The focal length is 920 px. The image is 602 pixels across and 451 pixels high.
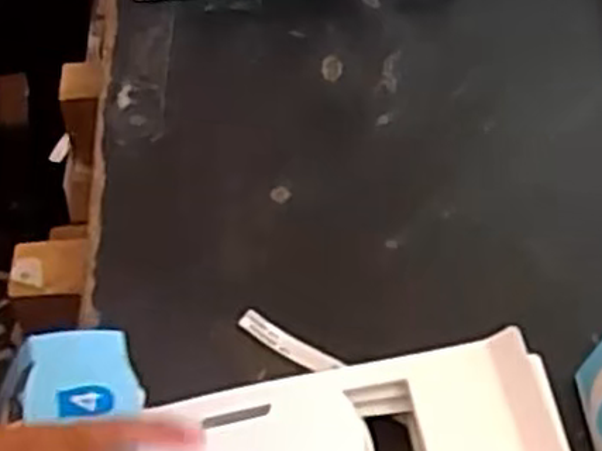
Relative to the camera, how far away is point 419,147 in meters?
0.72

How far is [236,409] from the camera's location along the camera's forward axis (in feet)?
1.80

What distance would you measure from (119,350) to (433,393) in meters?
0.19

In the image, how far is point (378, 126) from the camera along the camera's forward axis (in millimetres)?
734

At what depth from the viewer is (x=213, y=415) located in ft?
1.80

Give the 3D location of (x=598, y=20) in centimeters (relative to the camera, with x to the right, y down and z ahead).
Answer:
(28.2, -19.3, 83.3)

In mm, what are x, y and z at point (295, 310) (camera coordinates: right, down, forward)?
(-3, 57, 639)

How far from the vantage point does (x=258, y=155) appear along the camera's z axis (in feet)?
2.33

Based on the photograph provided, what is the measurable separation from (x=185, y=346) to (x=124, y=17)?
32.8 cm

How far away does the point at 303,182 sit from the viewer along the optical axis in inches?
27.46

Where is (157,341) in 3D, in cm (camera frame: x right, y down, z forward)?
(-9.3, 7.4, 62.6)

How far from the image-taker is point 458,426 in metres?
0.55

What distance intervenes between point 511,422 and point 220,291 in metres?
0.21

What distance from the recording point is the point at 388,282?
2.139 feet

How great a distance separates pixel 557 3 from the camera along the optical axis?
843 mm
